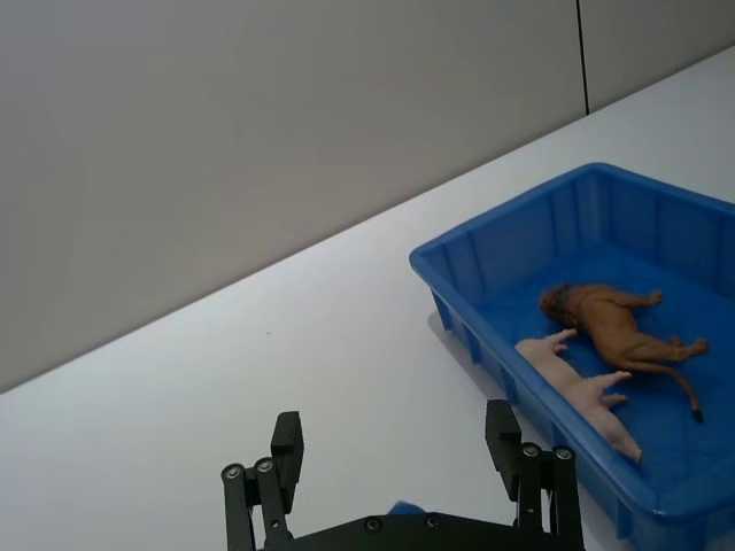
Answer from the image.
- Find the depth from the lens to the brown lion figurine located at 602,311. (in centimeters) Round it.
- Approximately 28 cm.
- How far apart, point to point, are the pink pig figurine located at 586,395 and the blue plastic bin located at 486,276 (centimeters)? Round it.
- 14 cm
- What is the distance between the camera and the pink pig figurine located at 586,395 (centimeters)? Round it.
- Close to 24 cm.
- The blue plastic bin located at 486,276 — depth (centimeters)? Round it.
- Close to 36 cm.
